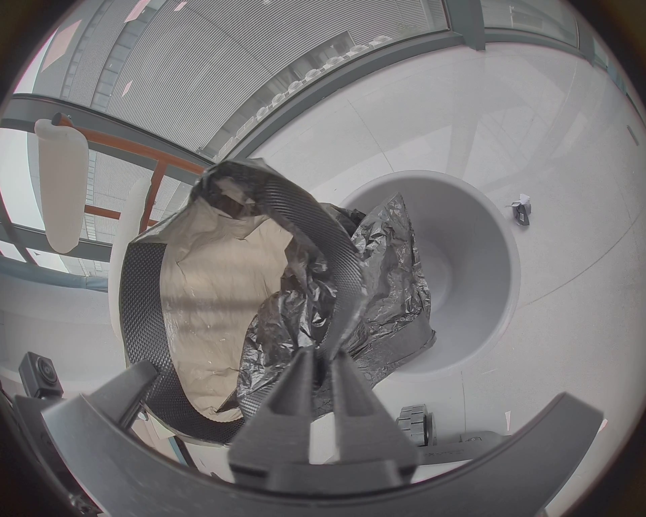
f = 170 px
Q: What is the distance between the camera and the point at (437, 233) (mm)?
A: 269 millimeters.
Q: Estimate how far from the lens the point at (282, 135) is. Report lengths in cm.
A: 66 centimeters.
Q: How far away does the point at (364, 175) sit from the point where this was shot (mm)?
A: 435 millimeters.
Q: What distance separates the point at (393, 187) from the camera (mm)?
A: 212 millimeters.
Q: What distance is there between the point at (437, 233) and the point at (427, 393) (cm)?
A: 33 centimeters.
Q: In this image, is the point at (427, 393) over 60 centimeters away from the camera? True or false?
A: False.
